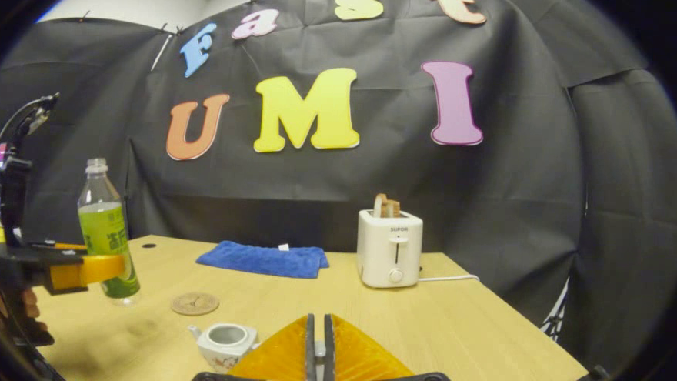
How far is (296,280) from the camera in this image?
0.53 meters

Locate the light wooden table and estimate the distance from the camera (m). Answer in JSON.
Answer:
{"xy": [444, 325], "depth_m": 0.307}

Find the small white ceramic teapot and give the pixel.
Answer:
[225, 342]

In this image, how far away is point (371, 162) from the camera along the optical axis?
27.92 inches

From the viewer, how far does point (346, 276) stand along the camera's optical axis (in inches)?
22.19

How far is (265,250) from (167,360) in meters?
0.52

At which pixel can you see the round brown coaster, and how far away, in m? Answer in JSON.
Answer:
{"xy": [195, 303], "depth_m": 0.347}

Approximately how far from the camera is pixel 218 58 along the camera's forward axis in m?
0.86

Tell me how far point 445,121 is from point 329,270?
56.8 centimetres

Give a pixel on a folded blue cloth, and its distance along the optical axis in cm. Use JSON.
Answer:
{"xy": [263, 260], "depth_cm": 61.7}

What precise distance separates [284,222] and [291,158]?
9.20 inches

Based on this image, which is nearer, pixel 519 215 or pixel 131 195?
pixel 519 215

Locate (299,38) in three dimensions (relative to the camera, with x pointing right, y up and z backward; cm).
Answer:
(-13.9, 69.3, -78.4)

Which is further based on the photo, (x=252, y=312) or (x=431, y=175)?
(x=431, y=175)

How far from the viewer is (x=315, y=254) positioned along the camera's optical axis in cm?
70.5

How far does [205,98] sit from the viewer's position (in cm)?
85.7

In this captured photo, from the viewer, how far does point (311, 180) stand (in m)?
0.75

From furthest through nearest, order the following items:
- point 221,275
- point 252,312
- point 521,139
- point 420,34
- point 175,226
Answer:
1. point 175,226
2. point 420,34
3. point 521,139
4. point 221,275
5. point 252,312

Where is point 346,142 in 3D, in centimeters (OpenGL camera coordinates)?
(2.6, 16.5, -73.2)

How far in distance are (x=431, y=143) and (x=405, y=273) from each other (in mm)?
412

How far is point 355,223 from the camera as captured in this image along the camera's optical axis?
0.73 metres
